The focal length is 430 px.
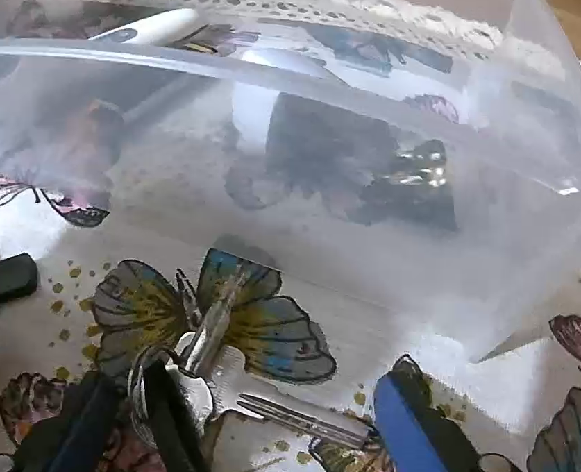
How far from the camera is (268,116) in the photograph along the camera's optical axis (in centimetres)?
8.6

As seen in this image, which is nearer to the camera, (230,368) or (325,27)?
(230,368)

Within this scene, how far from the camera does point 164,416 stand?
0.102m

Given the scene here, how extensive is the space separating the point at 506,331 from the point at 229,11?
9.70 inches

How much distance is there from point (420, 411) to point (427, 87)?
0.581 feet

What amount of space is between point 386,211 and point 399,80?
0.475 feet

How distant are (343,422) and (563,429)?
0.076 m

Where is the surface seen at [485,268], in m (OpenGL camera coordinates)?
(0.047, -0.007, -0.096)

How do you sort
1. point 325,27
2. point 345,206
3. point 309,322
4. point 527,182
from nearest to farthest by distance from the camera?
point 527,182 < point 345,206 < point 309,322 < point 325,27

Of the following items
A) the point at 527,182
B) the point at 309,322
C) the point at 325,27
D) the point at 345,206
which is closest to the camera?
the point at 527,182

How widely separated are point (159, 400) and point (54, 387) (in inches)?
1.39

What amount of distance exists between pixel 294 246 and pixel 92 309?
2.64 inches

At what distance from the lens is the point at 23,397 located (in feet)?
0.343

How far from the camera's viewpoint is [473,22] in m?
0.202

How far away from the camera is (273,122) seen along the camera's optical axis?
87 mm

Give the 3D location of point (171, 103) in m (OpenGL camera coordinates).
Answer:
(-0.027, 0.031, -0.093)

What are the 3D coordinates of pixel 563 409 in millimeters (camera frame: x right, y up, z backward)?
(92, -54, -112)

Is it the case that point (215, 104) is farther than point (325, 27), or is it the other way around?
point (325, 27)

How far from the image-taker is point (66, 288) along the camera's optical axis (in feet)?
0.423

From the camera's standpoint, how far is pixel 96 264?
0.442ft

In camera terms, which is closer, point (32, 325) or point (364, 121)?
point (364, 121)

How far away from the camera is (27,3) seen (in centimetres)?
17.8

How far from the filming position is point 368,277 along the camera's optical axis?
0.396ft
